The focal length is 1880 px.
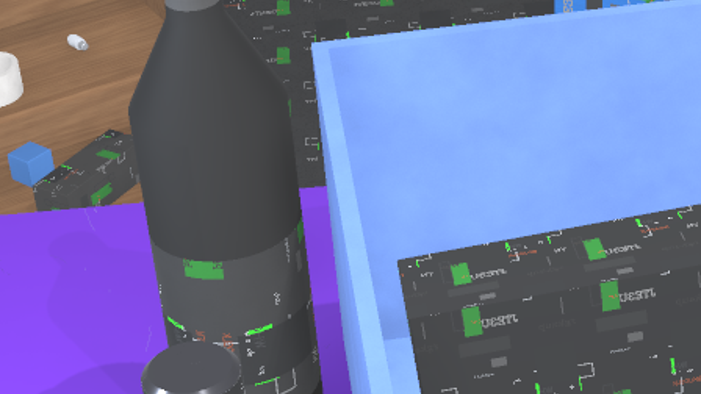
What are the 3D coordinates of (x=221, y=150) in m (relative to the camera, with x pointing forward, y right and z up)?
(1.003, -0.069, 0.025)

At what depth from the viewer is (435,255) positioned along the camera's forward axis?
2.962 ft

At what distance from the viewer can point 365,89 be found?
3.676 ft

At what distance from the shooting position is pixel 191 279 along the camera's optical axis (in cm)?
105.1

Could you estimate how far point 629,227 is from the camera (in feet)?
2.935

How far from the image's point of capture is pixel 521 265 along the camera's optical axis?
34.61 inches

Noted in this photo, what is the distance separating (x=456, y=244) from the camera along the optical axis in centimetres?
118.5

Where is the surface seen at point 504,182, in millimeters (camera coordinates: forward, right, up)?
(1164, 96, 9)

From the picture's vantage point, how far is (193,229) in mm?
1031

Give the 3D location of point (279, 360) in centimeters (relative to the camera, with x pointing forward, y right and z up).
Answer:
(108.6, -4.1, -9.4)

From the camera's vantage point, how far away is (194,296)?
1057 millimetres

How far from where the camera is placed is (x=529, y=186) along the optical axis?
45.98 inches
